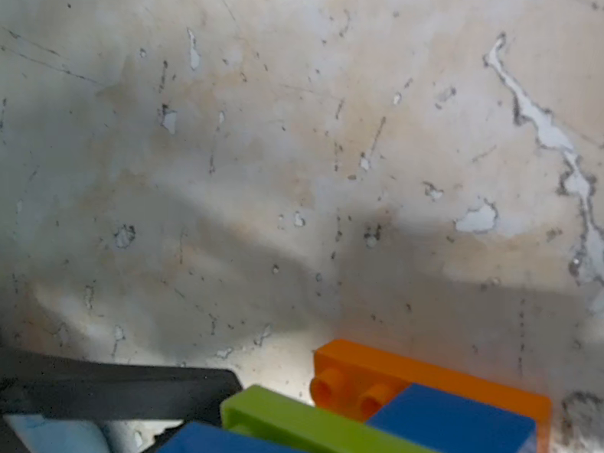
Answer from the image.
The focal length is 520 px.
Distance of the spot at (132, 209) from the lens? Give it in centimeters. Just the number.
19.4
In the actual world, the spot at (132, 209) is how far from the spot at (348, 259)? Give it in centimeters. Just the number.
9.2
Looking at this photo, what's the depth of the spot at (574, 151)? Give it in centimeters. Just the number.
9.0
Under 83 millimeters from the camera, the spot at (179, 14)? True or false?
false
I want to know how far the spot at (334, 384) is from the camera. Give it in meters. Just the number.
0.127
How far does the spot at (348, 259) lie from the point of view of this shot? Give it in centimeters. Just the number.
13.3
